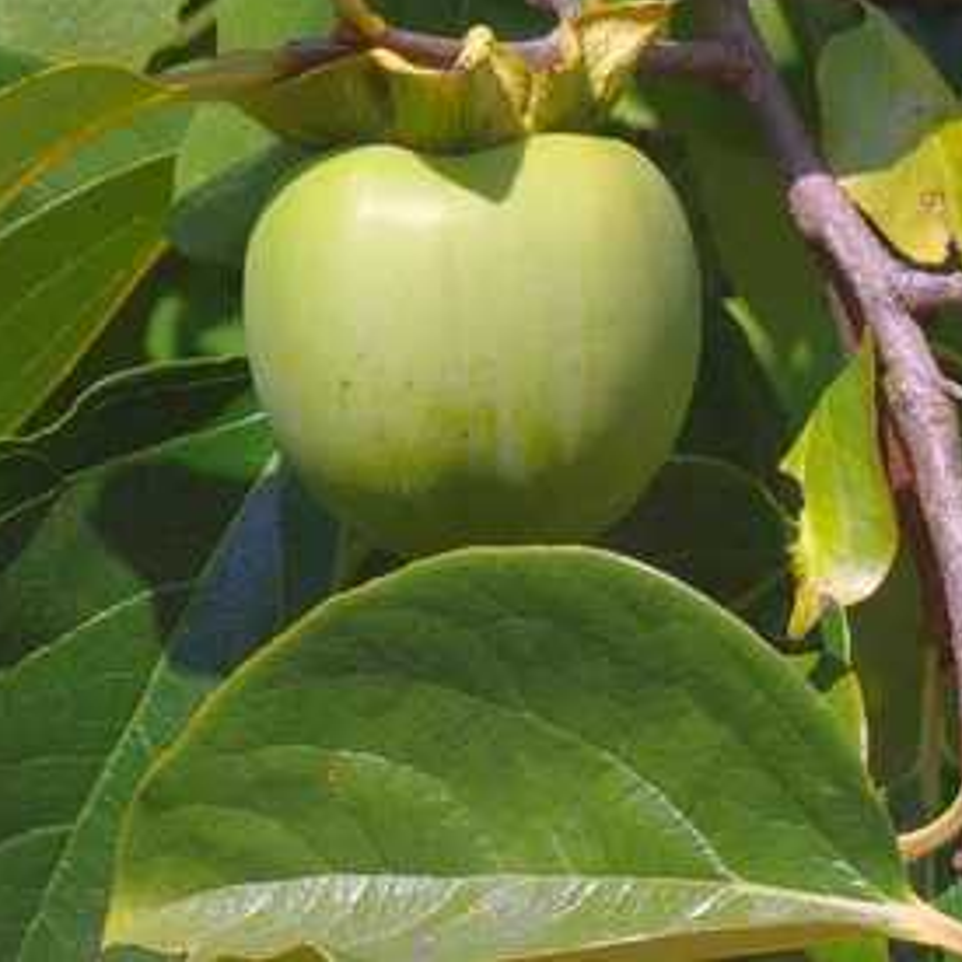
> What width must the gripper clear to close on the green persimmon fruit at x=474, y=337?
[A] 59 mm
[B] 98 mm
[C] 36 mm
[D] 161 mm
A
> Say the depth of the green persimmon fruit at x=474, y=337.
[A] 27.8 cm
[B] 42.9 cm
B
